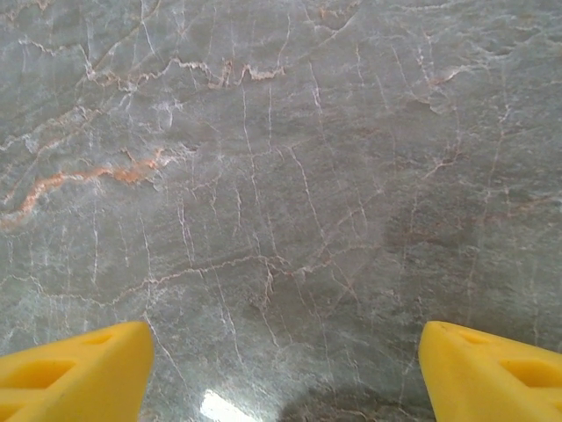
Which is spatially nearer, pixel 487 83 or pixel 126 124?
pixel 487 83

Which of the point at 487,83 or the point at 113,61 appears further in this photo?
the point at 113,61

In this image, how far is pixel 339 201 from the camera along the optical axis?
0.107m

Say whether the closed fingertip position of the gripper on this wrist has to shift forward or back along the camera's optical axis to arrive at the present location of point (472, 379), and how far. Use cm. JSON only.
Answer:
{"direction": "back", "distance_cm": 2.4}

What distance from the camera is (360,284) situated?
0.336ft

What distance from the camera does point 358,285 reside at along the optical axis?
10.3 cm

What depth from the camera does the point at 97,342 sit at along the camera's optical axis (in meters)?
0.078

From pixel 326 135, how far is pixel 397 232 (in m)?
0.037

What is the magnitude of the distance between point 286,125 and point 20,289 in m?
0.148

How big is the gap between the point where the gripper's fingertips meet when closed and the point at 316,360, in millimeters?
19

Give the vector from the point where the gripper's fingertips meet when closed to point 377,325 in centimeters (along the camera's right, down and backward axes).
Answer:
(2.7, -0.1, -0.6)

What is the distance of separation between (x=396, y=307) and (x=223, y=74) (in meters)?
0.099

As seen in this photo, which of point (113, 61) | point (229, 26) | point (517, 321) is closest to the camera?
point (517, 321)

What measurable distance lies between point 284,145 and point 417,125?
42mm

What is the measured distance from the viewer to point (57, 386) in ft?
0.197

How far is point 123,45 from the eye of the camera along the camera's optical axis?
0.482 ft

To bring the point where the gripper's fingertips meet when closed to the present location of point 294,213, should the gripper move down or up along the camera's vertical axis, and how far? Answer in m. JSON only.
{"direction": "up", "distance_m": 0.034}

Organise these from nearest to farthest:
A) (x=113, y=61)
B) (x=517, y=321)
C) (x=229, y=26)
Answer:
(x=517, y=321)
(x=229, y=26)
(x=113, y=61)

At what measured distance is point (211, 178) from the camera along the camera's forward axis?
12.5cm

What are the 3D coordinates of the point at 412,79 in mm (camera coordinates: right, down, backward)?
(38, -38, -101)

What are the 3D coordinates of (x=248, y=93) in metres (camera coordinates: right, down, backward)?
(-0.013, -0.041, -0.122)

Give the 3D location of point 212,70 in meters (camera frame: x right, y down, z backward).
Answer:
(-0.027, -0.051, -0.128)

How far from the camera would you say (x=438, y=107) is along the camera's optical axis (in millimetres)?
98

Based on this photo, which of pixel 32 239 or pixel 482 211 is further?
pixel 32 239

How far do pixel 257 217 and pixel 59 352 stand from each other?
65 mm

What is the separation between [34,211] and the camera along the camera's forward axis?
16.0cm
